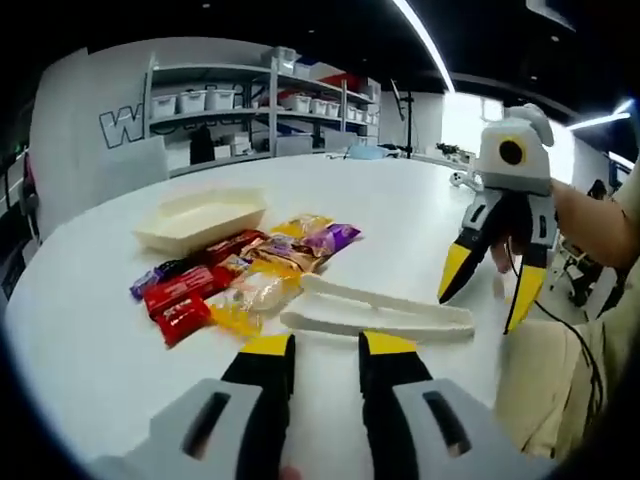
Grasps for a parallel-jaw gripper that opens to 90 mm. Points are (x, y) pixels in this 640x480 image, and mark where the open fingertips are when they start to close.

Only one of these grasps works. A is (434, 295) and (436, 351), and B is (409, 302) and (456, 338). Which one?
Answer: A

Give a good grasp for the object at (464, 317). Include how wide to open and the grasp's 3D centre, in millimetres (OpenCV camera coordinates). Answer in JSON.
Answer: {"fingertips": [[432, 298], [432, 345]], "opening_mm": 49, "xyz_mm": [80, 58, 132]}

